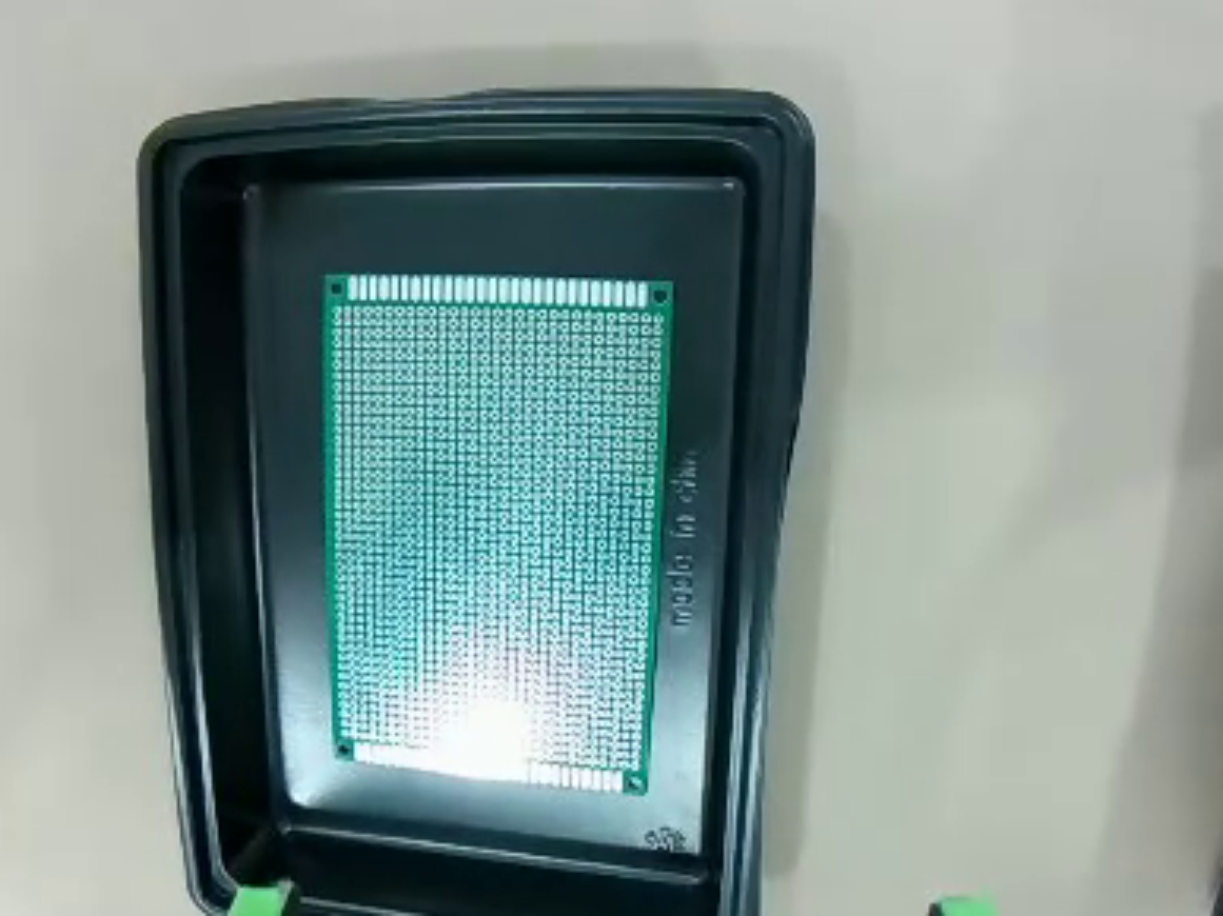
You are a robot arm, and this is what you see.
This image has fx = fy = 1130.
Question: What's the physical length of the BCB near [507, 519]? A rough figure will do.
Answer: Around 12 cm, longest side.

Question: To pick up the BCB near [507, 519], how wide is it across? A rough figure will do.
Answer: My estimate is 8 cm.

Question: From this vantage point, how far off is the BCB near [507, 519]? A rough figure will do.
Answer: 26 cm or so.

